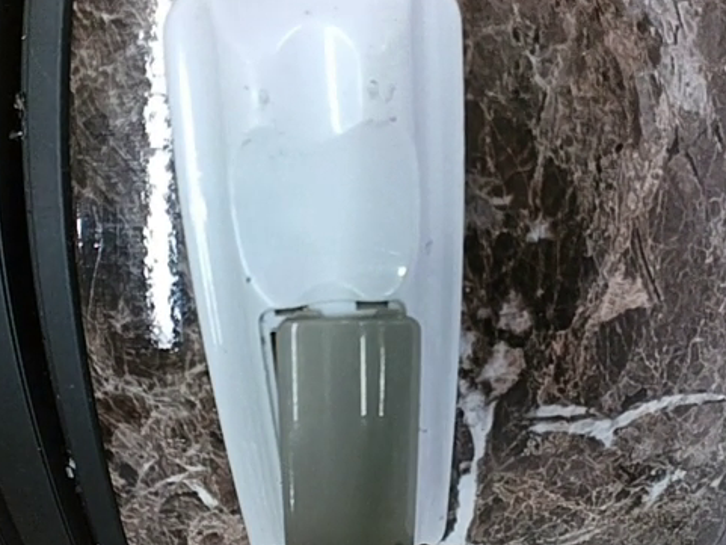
Q: What's the camera depth reading for point x=74, y=405? Roughly is fine.
A: 11 cm.
Q: Looking at this photo, what's the depth of point x=355, y=193? Roughly is fine.
A: 8 cm.
Q: From the camera, how far is point x=154, y=144? Roughly is fine.
A: 9 cm.
Q: What's the depth to point x=251, y=278? Roughly is fine.
A: 8 cm.
Q: camera to point x=80, y=320 distance pls
Roughly is fine.
A: 10 cm.
Q: So how far away from us is point x=147, y=141 in this picture? Roughly is fine.
A: 9 cm.
Q: I'd like the distance from the camera to point x=565, y=511. Roughly is fine.
A: 14 cm.
